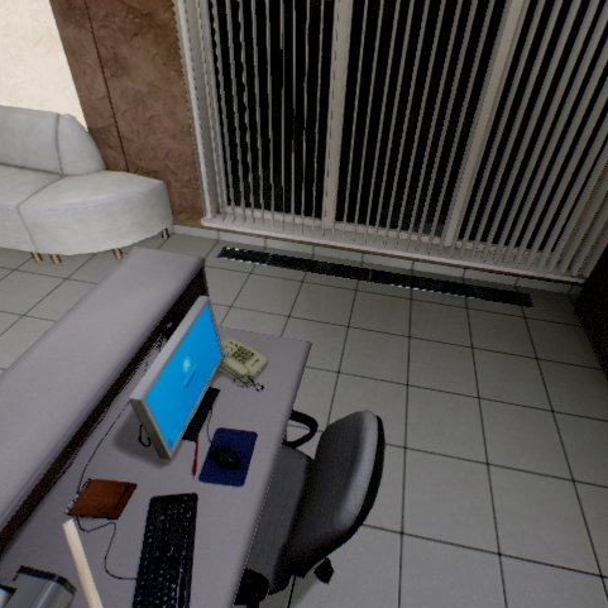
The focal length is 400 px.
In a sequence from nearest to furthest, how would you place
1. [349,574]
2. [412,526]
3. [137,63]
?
[349,574] → [412,526] → [137,63]

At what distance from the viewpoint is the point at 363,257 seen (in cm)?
400

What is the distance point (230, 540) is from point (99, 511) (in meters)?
0.46

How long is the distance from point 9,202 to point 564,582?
15.0ft

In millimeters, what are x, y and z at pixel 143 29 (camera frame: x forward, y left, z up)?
(3210, 1228, 2127)

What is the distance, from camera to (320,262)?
3994mm

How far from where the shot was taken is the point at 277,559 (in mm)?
1520

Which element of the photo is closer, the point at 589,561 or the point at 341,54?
the point at 589,561

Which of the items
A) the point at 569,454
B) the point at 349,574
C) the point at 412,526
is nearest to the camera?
the point at 349,574

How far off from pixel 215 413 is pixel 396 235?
2.55 metres

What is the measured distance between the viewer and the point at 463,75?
3015mm

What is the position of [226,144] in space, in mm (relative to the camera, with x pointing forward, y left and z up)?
(3544, 652, 1381)

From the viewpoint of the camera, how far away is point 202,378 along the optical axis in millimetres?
1698

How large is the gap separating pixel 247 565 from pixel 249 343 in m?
0.94

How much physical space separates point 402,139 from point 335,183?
0.80 metres

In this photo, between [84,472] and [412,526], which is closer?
[84,472]

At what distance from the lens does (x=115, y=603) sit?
4.06ft

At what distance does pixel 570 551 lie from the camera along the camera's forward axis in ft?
6.64

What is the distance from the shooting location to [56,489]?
4.91 feet

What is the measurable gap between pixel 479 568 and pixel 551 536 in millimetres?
465

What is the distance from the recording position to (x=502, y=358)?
10.0 ft

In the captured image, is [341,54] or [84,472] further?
[341,54]

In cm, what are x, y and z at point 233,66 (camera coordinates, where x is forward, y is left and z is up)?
(315, 53, 184)
